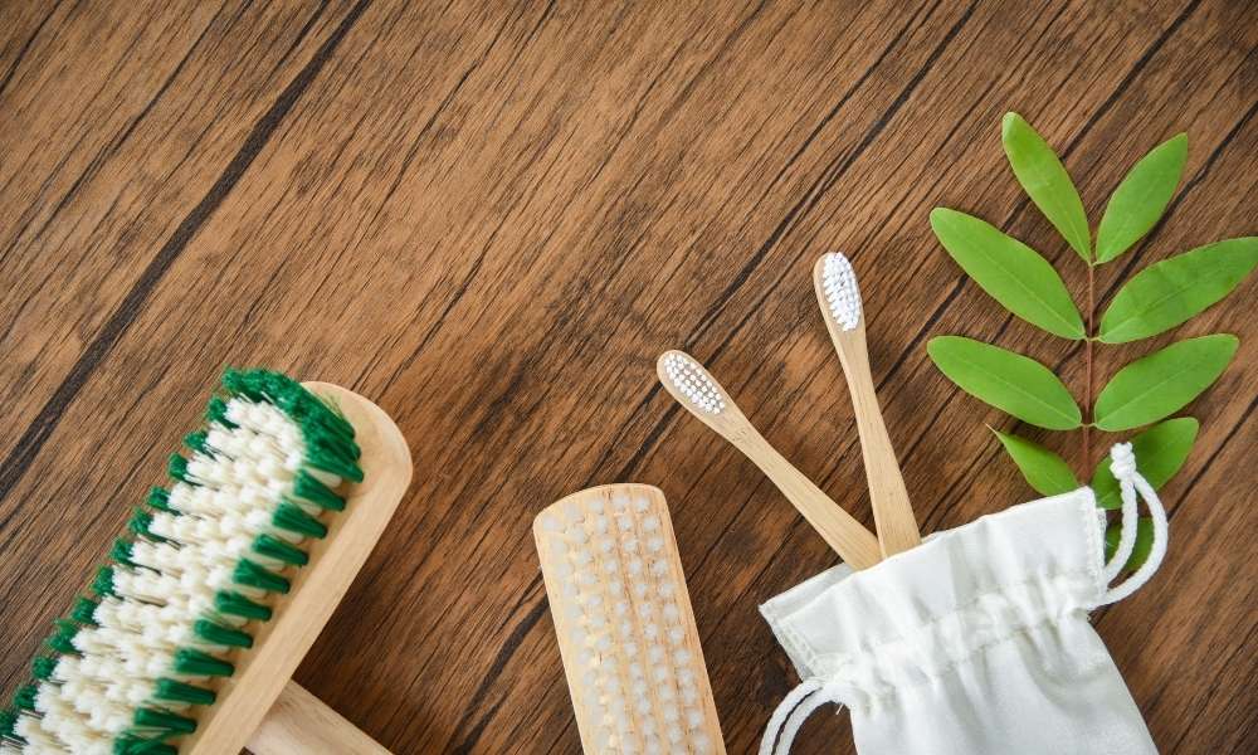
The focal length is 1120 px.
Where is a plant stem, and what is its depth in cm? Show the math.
Pixel: (1088, 373)
Endpoints: (1086, 473), (1091, 262)
Size in pixels = √((1091 - 1086)² + (473 - 262)²) = 211 px
Real size ≈ 7.6 cm
Depth = focal length × real size / size in pixels = 1120 × 7.6 / 211 = 40.3 cm
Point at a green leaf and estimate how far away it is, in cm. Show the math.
Pixel: (1007, 381)
Endpoints: (930, 342), (1081, 419)
Size in pixels = √((1081 - 930)² + (419 - 342)²) = 169 px
Real size ≈ 5.9 cm
Depth = focal length × real size / size in pixels = 1120 × 5.9 / 169 = 39.1 cm
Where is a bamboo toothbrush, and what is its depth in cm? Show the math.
Pixel: (866, 403)
Endpoints: (828, 254), (901, 549)
Size in pixels = √((901 - 828)² + (549 - 254)²) = 304 px
Real size ≈ 10.5 cm
Depth = focal length × real size / size in pixels = 1120 × 10.5 / 304 = 38.7 cm
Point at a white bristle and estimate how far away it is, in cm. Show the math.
Pixel: (842, 291)
Endpoints: (832, 253), (851, 329)
Size in pixels = √((851 - 832)² + (329 - 253)²) = 78 px
Real size ≈ 2.7 cm
Depth = focal length × real size / size in pixels = 1120 × 2.7 / 78 = 38.8 cm
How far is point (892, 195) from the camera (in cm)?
40.2
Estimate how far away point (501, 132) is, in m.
0.399
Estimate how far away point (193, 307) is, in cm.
39.8
